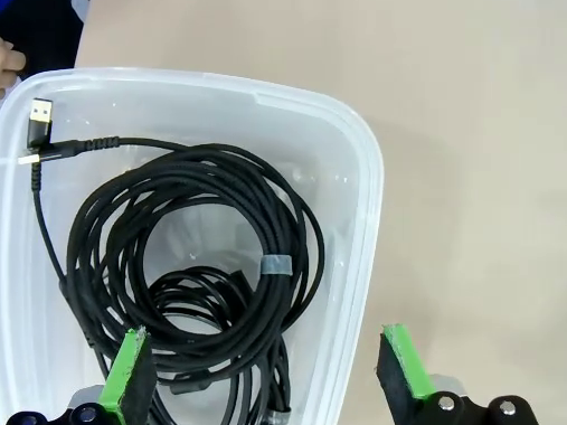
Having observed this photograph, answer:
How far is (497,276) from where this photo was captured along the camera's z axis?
0.296 metres

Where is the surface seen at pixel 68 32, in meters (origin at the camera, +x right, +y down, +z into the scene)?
(-0.304, -0.262, 0.486)

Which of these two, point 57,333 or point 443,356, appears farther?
point 443,356

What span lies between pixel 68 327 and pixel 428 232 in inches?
11.34

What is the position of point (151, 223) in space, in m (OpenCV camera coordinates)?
(-0.089, 0.007, 0.266)

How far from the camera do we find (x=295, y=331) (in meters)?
0.304

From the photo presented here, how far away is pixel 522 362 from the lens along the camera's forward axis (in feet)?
0.994

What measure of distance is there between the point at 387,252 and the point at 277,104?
0.161 meters

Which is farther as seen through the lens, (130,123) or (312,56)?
(312,56)

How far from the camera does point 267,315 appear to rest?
23.0cm

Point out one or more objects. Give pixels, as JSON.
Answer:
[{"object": "cables", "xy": [191, 282]}]

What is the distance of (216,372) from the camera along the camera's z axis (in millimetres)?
234

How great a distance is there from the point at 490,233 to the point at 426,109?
10.9 centimetres

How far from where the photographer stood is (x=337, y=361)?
0.189m

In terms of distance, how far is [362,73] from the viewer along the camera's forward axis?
0.284 meters

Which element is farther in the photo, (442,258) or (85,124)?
(442,258)

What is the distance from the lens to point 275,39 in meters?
0.283

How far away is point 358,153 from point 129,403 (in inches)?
5.42
